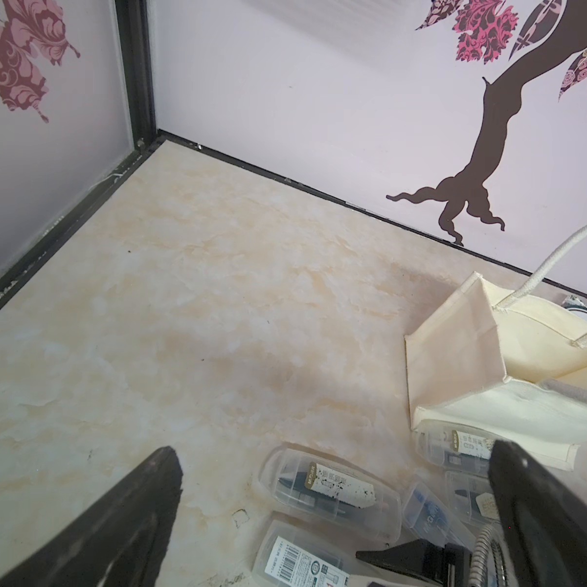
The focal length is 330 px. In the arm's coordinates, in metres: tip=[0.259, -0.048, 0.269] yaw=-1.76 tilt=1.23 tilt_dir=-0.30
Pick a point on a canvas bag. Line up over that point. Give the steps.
Canvas bag: at (531, 331)
Going straight down, the gripper lands at: (240, 557)
Offset right in the picture ≈ 0.322 m
Offset up in the picture ≈ 0.215 m
Picture right, in the arm's axes = (cos(yaw), sin(yaw)) = (cos(-1.76), sin(-1.76)) = (-0.188, -0.982)
Picture up, in the arm's axes = (-sin(yaw), cos(yaw)) = (0.982, -0.188)
Move = offset right · picture right + offset up · picture up = 0.322 · (-0.188, -0.982) + 0.215 · (0.982, -0.188) = (0.151, -0.357) m
Goal = tip + move = (0.259, -0.048) + (0.151, -0.357) = (0.410, -0.405) m
Length of the move = √(0.151² + (-0.357)²) = 0.388 m
Already lined up (within 0.02 m)? 0.388 ≥ 0.02, so no
